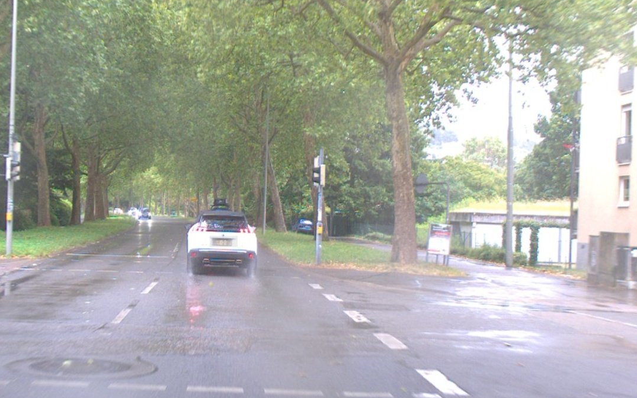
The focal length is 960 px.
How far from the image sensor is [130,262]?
27.6m

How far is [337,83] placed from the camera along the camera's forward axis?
34.6 meters

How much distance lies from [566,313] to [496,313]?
6.65ft

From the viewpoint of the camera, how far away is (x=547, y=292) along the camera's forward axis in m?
23.3

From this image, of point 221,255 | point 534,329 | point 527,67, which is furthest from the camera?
point 527,67

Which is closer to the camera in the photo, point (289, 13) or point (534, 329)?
point (534, 329)

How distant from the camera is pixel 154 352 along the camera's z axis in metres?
10.4

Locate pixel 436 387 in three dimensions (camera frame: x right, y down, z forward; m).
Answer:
(1.11, 1.70, 9.13)

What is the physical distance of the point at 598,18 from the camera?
863 inches

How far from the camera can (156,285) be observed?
19.4 m

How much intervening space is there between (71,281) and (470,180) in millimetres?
57253

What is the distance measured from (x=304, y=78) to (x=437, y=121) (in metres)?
6.49

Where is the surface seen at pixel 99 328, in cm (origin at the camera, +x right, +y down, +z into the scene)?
(-282, 159, 1218)

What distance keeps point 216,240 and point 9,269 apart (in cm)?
523

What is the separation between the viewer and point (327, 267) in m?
28.2

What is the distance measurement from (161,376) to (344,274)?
17149 millimetres

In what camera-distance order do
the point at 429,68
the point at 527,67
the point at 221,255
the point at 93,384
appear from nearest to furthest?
the point at 93,384 → the point at 221,255 → the point at 527,67 → the point at 429,68

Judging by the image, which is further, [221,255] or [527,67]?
[527,67]

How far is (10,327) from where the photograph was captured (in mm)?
12200

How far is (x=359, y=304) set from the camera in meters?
16.9

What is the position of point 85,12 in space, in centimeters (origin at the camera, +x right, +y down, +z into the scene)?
(-788, -602, 3198)

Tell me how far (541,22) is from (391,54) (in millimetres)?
5135

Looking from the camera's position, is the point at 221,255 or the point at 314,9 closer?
the point at 221,255
